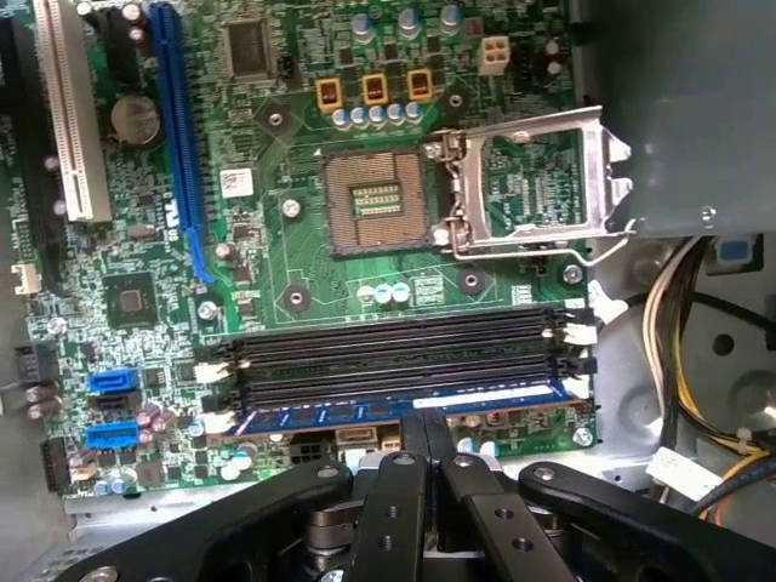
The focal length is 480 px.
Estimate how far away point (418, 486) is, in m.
0.102
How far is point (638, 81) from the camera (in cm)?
16.6
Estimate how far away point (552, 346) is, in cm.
20.1
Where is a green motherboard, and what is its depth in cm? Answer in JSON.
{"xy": [319, 97], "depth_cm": 19.1}
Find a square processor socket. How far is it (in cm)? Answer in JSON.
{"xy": [376, 194], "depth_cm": 20.1}
